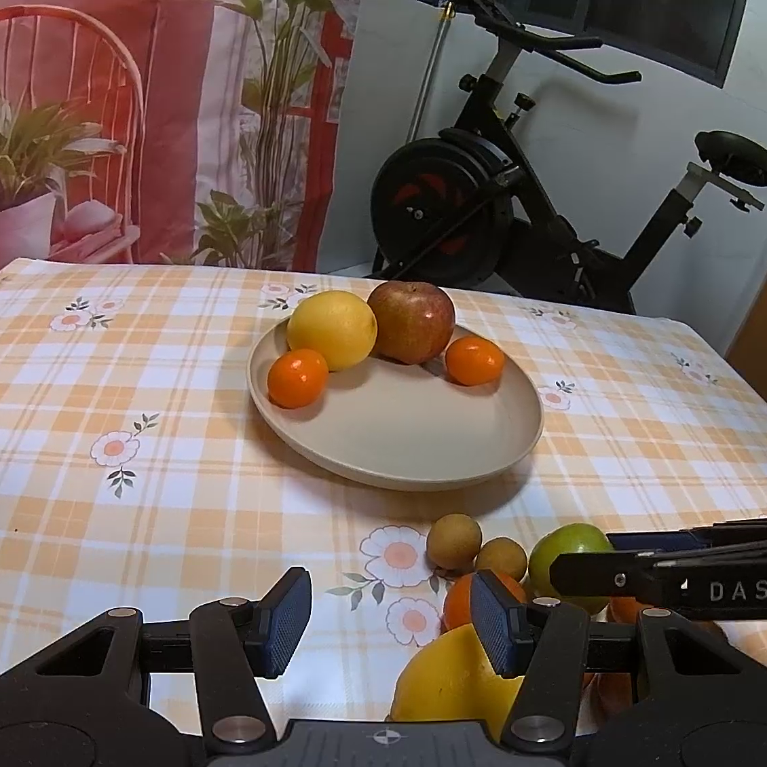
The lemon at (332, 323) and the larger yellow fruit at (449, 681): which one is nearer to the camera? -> the larger yellow fruit
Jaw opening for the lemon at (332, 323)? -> roughly 0.059m
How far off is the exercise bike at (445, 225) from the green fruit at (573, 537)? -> roughly 1.309m
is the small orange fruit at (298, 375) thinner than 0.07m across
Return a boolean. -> true
